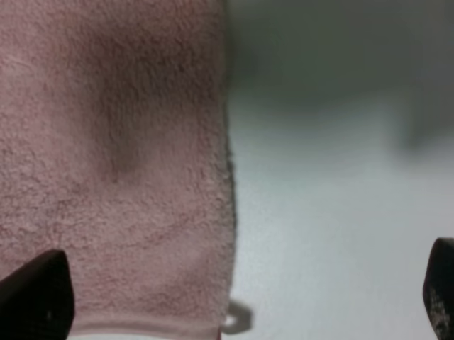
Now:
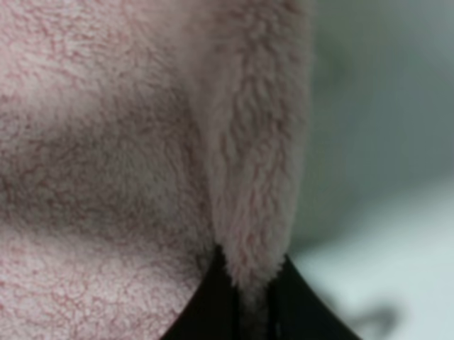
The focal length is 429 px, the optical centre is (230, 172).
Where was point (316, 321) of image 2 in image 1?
on the gripper
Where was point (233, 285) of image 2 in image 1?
on the gripper
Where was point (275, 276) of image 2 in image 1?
on the gripper
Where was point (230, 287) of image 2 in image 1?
on the gripper
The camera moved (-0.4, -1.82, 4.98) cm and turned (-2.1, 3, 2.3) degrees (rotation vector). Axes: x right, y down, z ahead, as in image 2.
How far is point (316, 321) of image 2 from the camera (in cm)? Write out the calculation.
Same point in image 1: it moves with the camera, so can't triangulate
Estimated depth ≈ 8.4 cm
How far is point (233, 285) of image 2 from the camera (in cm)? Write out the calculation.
Same point in image 1: it moves with the camera, so can't triangulate
Estimated depth ≈ 9.9 cm
